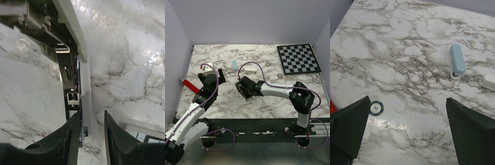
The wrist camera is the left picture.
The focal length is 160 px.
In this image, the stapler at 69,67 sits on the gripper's left.
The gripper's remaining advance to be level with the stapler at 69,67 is 1.5 cm.
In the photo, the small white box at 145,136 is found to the right of the gripper.
